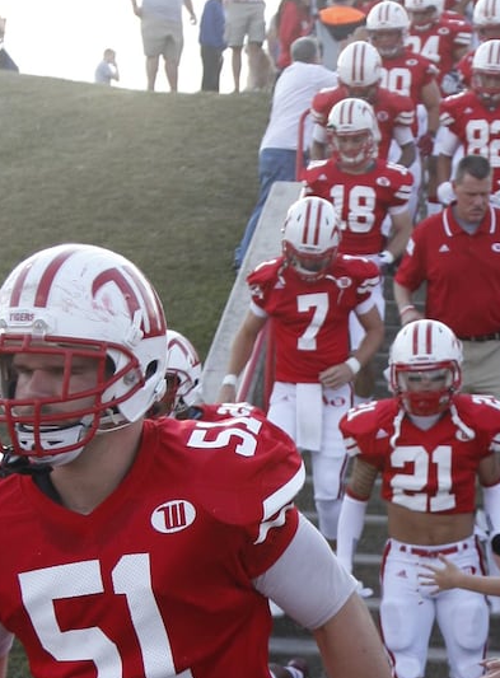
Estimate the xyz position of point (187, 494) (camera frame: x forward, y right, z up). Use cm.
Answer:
(308, -14, -35)

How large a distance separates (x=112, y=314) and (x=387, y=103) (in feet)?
25.6

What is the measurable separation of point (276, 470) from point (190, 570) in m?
0.31

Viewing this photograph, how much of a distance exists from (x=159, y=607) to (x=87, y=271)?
0.79 meters

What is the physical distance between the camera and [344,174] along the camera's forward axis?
9.54 meters

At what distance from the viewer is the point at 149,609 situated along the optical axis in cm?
304

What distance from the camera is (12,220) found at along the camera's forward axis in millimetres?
14276

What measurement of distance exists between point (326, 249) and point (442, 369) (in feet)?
5.51

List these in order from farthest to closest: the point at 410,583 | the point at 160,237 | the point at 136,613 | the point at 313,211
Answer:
1. the point at 160,237
2. the point at 313,211
3. the point at 410,583
4. the point at 136,613

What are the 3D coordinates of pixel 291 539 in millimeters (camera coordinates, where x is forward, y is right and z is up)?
(3182, 99, -476)

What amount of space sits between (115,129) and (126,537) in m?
14.7

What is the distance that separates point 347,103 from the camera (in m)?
9.53

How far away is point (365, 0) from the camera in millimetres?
15837

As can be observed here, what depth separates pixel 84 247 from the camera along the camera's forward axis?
3387mm

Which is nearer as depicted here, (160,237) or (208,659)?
(208,659)

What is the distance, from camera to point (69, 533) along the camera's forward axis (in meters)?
3.09

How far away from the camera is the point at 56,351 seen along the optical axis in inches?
120

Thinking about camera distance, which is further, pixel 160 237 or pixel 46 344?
pixel 160 237

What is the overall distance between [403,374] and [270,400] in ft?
6.70

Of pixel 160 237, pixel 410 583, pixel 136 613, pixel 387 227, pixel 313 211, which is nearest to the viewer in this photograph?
pixel 136 613

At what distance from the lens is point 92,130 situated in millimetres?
17353

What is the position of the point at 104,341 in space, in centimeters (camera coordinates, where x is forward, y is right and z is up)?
(312, -33, -1)
